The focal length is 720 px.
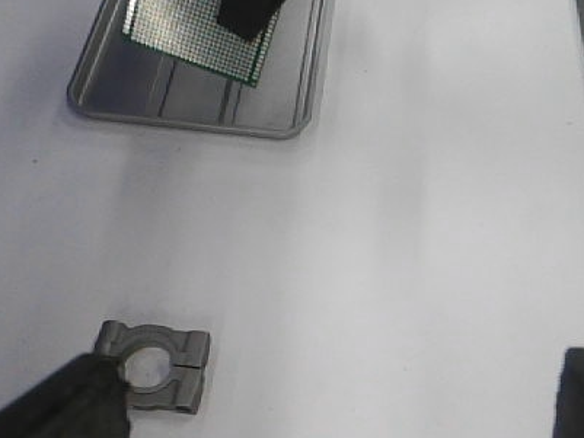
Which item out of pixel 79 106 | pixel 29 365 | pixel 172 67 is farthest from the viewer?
pixel 172 67

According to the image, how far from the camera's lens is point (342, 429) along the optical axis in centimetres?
32.6

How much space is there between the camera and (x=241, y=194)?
1.309ft

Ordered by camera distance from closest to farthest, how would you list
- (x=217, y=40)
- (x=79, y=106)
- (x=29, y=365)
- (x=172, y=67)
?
(x=29, y=365) < (x=217, y=40) < (x=79, y=106) < (x=172, y=67)

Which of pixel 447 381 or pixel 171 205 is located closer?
pixel 447 381

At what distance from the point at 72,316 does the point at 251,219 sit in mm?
103

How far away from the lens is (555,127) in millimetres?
439

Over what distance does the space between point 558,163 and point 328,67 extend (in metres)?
0.155

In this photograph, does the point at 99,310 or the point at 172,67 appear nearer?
the point at 99,310

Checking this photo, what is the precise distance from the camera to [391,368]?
345 mm

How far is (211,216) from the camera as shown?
389mm

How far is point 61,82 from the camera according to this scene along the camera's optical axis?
1.416 ft

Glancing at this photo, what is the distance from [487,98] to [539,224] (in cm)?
9.8

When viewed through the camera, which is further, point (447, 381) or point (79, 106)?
point (79, 106)

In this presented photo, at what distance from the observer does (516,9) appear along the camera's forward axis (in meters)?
0.501

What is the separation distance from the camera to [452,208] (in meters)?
0.401

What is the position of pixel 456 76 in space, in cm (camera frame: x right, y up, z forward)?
(10.6, 9.2, 46.2)

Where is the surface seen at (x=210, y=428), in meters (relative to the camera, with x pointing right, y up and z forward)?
(-0.037, -0.094, 0.324)

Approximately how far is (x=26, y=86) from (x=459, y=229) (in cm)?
26.0

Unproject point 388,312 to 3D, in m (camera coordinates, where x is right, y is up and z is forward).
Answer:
(0.049, -0.048, 0.363)

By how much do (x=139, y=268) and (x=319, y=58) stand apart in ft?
0.611

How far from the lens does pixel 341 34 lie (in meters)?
0.477

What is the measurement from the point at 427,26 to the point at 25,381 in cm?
33.3
